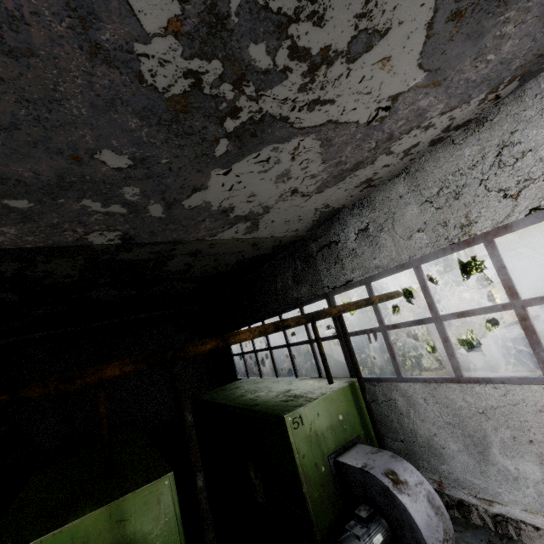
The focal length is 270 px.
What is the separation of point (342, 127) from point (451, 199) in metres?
2.60

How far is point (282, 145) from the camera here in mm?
3852

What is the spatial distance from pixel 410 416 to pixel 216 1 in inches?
294

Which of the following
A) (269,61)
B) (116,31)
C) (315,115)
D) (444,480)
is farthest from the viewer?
(444,480)

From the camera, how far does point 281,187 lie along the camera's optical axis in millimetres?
4980

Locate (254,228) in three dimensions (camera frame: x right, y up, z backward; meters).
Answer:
(-0.42, 1.05, -6.52)

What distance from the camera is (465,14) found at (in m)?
2.67

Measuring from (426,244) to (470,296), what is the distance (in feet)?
80.4

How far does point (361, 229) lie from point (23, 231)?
6.46 meters

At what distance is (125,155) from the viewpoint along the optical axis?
324cm

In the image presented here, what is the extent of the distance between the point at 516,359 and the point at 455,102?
50.6ft

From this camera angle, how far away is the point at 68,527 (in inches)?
122

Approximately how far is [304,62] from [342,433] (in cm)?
595

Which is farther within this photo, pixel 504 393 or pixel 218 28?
pixel 504 393

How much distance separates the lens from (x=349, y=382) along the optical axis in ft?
19.0

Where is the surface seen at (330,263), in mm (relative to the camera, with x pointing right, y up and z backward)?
(1616, 248, -7547)

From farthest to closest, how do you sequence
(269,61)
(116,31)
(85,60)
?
(269,61) > (85,60) > (116,31)

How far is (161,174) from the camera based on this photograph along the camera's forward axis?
376 centimetres

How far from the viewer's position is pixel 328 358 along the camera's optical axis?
18297 mm

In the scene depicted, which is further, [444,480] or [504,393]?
[444,480]

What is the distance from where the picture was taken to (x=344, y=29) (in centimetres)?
250

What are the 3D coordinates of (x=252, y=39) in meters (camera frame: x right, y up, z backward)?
(-0.17, 2.02, -2.37)

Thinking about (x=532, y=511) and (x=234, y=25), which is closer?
(x=234, y=25)
